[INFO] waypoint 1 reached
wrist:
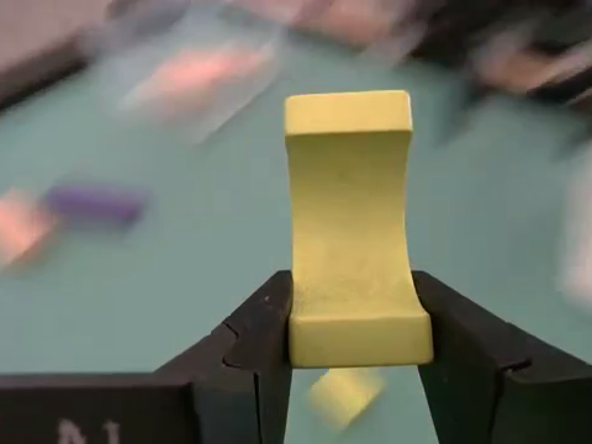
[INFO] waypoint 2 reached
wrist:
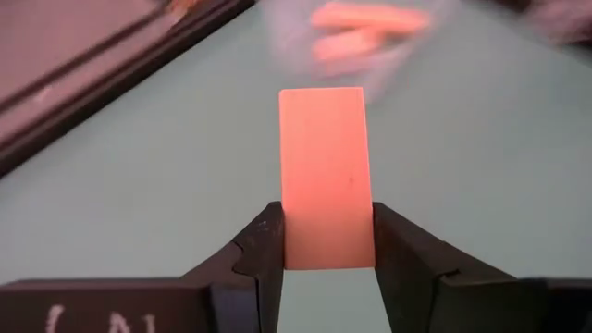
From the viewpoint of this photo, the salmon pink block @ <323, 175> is 102 millimetres away.
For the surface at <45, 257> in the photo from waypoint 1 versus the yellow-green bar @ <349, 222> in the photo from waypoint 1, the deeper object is the surface at <45, 257> in the photo from waypoint 1.
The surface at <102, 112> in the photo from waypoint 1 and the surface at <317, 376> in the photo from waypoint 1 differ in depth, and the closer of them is the surface at <317, 376> in the photo from waypoint 1.
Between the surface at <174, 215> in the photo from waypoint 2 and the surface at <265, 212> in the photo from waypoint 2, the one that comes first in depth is the surface at <265, 212> in the photo from waypoint 2.
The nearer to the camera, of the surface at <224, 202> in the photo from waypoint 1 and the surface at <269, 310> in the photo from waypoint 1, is the surface at <269, 310> in the photo from waypoint 1.
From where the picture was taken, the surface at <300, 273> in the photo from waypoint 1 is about 94 millimetres away.
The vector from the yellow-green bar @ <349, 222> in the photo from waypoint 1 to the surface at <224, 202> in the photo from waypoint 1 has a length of 286 millimetres.
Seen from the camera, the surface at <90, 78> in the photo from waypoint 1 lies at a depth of 486 millimetres.
